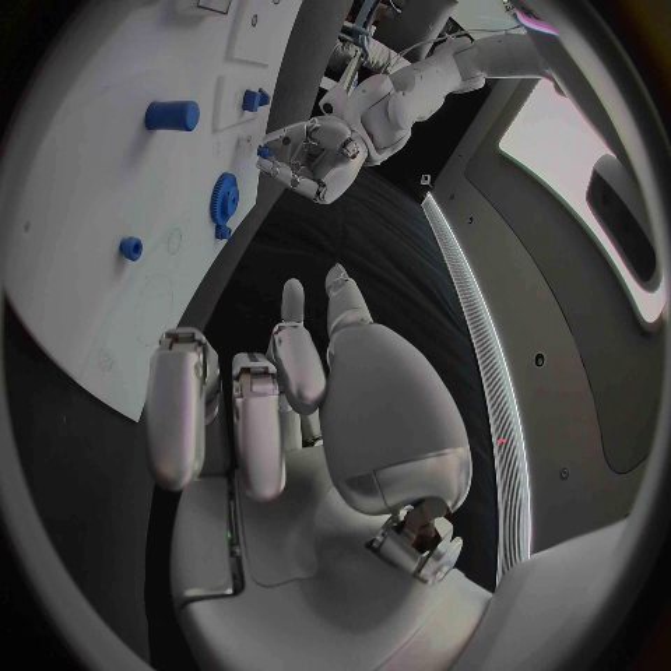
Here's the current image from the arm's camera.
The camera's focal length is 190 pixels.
1. How far into the scene is the point at 176,276, counting from the camera? Answer in a sentence.
The estimated depth of the point at 176,276 from the camera is 17.3 cm.
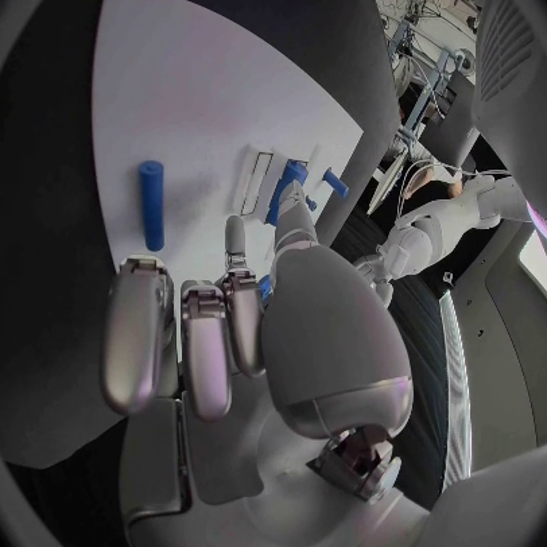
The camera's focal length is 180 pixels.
2. How far into the scene is the point at 293,144, counting from the camera? Answer in a sentence.
The estimated depth of the point at 293,144 from the camera is 17.7 cm.
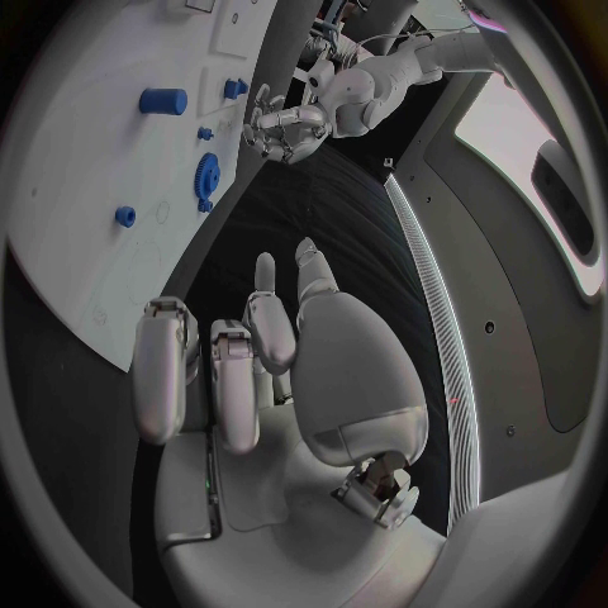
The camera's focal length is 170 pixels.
3. How far into the scene is the point at 171,240, counting from the camera? Answer in a sentence.
The estimated depth of the point at 171,240 from the camera is 19.3 cm.
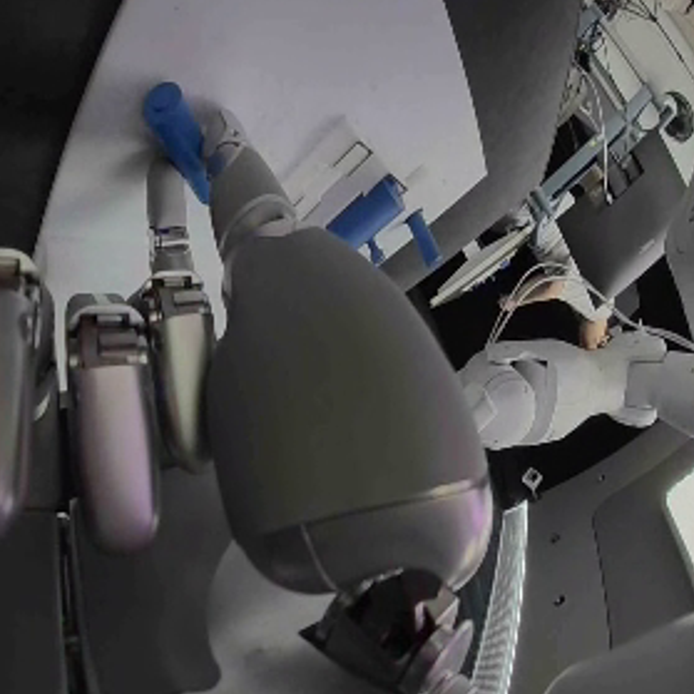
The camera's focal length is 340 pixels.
4. How far into the scene is the point at 83,187, counting from the camera? Answer in a sentence.
The estimated depth of the point at 83,187 from the camera is 9.0 cm.
